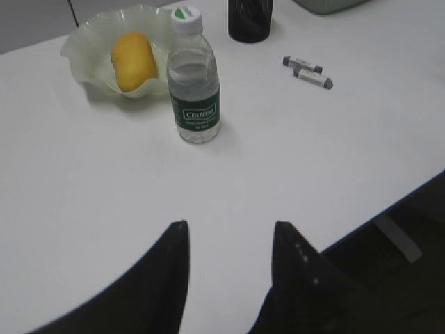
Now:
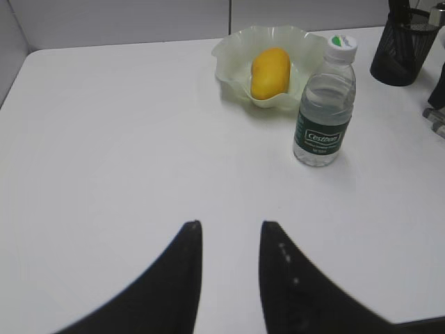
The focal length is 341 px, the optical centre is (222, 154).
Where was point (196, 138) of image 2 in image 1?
[73, 151]
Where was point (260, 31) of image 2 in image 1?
[108, 18]
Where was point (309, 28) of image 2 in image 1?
[160, 3]
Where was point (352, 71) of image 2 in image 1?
[205, 40]
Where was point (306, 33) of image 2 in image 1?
[157, 9]
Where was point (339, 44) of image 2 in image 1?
[183, 17]
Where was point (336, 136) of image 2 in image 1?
[212, 107]
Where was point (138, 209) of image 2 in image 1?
[29, 251]
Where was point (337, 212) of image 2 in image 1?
[235, 179]
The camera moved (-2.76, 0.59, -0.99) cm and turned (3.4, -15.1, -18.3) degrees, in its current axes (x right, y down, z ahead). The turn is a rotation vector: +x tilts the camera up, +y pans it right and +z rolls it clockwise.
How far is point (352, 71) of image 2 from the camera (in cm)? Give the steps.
Match in image 1: (205, 40)
Lens distortion: small
Corrected for the turn = (205, 40) rotated by (-3.4, 15.1, 18.3) degrees = (329, 73)
Shift in x = 329 - 352 = -23 px
Pixels from centre = 329 - 222 = 107 px
Depth = (focal length * move right - pixels from centre * move ahead) / shift = (341 * (-2.76) - 107 * (-0.99)) / (-23) = (-941.16 - (-105.93)) / (-23) = -835.23 / (-23) = 36.3 cm
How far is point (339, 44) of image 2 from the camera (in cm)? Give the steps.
Match in image 1: (183, 17)
Lens distortion: small
Corrected for the turn = (183, 17) rotated by (-3.4, 15.1, 18.3) degrees = (314, 46)
Shift in x = 314 - 339 = -25 px
Pixels from centre = 314 - 222 = 92 px
Depth = (focal length * move right - pixels from centre * move ahead) / shift = (341 * (-2.76) - 92 * (-0.99)) / (-25) = (-941.16 - (-91.08)) / (-25) = -850.08 / (-25) = 34.0 cm
